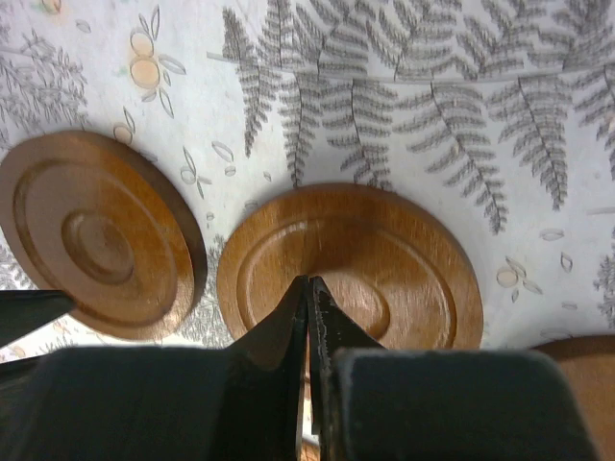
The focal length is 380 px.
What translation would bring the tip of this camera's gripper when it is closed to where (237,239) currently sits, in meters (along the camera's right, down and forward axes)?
(-0.029, -0.017, 0.001)

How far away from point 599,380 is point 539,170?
0.267ft

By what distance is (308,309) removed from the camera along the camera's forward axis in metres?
0.11

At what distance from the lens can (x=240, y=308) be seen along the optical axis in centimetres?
16.7

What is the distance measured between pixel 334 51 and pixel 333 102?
1.6 centimetres

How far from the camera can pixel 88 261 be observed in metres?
0.19

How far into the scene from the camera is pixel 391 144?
12.8cm

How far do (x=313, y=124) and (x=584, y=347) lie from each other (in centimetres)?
12.7

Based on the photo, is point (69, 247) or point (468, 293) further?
point (69, 247)

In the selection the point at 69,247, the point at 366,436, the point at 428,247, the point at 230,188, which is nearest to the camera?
the point at 366,436

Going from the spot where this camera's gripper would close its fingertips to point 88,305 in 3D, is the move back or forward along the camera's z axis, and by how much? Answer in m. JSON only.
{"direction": "forward", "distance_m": 0.051}

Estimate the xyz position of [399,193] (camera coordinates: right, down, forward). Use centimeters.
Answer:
(3.2, -1.5, 13.5)

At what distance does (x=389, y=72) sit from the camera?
0.388 ft

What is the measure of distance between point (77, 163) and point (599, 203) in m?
0.20

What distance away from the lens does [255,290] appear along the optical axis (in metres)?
0.16

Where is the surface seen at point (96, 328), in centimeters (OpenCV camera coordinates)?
(-11.9, 5.2, 20.7)

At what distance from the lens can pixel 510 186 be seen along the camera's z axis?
0.405 feet

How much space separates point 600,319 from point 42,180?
0.773 ft

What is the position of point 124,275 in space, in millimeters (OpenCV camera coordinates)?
(-91, 20, 183)

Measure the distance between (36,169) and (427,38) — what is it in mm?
169

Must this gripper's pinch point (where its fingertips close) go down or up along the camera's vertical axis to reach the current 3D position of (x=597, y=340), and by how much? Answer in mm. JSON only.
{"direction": "down", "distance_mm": 20}

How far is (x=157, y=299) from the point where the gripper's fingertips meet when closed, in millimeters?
82

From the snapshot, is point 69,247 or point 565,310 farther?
point 69,247

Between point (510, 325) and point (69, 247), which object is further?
point (69, 247)

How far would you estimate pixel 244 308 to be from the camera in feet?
0.55

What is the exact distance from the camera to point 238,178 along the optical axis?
0.15 meters

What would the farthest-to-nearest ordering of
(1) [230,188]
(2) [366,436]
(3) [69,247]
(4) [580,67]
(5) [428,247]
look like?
1. (3) [69,247]
2. (1) [230,188]
3. (5) [428,247]
4. (4) [580,67]
5. (2) [366,436]
